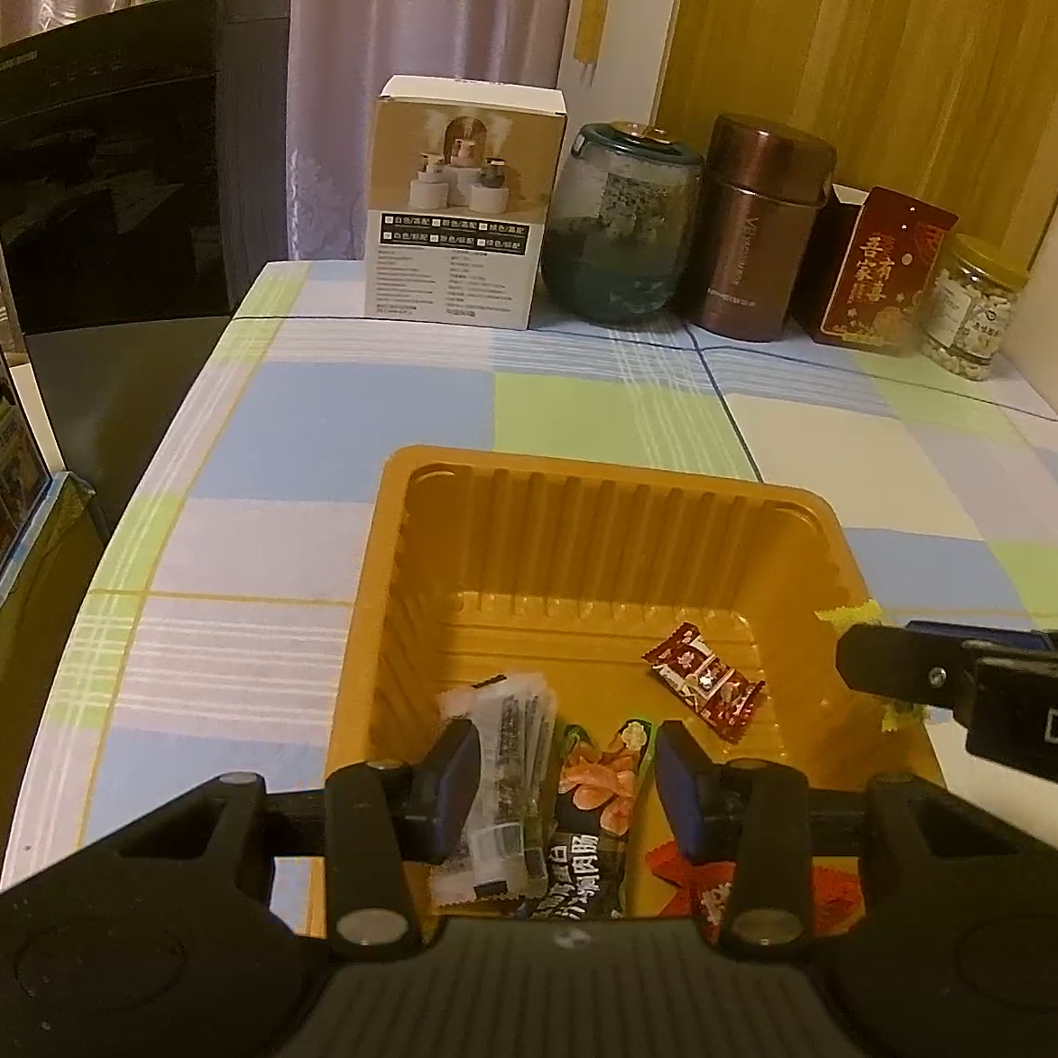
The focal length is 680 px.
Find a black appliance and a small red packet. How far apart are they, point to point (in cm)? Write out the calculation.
Black appliance: pixel (134, 132), depth ≈ 46.6 cm
Small red packet: pixel (715, 690), depth ≈ 29.6 cm
Offset in the image plane ≈ 71.0 cm
Depth offset = 46.6 - 29.6 = 17.0 cm
Straight-line distance = √(offset in the image plane² + depth offset²) = √(71.0² + 17.0²) = 73.0 cm
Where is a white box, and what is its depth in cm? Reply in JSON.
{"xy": [464, 156], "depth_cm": 40.4}
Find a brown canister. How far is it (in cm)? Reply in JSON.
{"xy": [766, 177], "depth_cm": 47.1}
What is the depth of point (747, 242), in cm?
51.1
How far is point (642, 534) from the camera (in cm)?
31.5
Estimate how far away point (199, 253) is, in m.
0.588
